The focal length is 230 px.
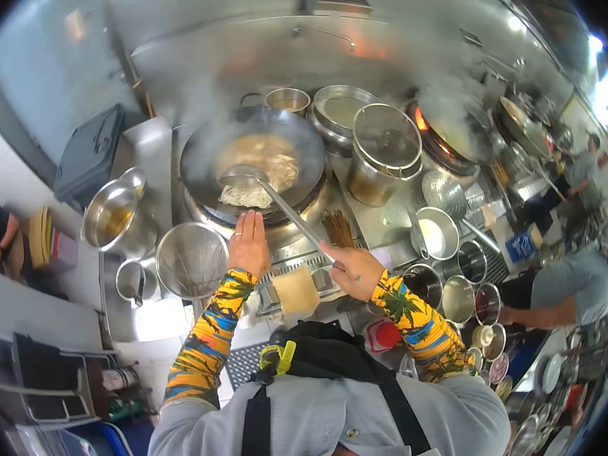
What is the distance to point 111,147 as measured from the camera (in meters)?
0.776

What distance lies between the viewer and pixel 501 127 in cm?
108.7

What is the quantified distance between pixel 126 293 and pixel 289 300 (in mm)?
540

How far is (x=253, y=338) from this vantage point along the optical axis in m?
1.347

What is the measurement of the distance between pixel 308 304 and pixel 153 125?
106.5 cm

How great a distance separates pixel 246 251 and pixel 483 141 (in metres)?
1.133

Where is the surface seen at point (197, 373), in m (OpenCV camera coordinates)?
(-0.178, 0.248, 0.308)

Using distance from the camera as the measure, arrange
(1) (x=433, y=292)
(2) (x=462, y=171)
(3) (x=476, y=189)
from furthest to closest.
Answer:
1. (3) (x=476, y=189)
2. (2) (x=462, y=171)
3. (1) (x=433, y=292)

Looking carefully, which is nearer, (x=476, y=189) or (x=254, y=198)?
(x=254, y=198)

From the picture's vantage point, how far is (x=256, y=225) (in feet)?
1.600

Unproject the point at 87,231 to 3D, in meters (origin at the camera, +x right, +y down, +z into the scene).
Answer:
(-0.700, 0.009, 0.507)

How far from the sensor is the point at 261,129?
766 millimetres

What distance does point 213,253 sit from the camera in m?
0.734

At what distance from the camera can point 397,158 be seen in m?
0.669

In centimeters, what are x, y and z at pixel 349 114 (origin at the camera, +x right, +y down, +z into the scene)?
(19.9, -47.9, 89.3)

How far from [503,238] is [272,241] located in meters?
2.362

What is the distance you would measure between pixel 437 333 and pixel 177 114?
1179mm

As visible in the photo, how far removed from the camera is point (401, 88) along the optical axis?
1036 mm

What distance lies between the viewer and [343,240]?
0.712 metres

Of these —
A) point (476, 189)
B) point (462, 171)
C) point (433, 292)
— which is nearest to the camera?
point (433, 292)

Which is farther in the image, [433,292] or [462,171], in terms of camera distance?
[462,171]

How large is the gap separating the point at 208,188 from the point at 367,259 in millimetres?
489

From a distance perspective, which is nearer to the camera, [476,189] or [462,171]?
[462,171]
